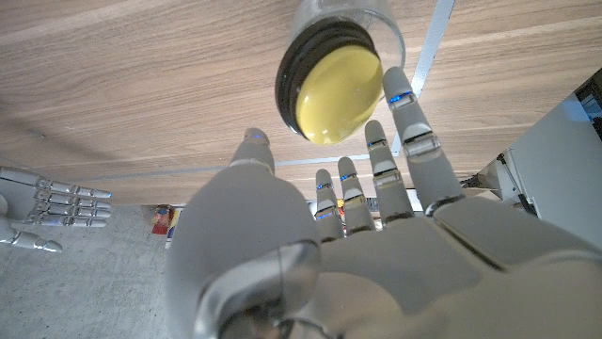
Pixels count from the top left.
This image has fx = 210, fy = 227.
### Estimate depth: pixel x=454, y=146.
Looks like 16.9 in.

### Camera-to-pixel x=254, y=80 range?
Maybe 12.1 in.

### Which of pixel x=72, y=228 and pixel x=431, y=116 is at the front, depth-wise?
Pixel x=431, y=116 is nearer the lens.

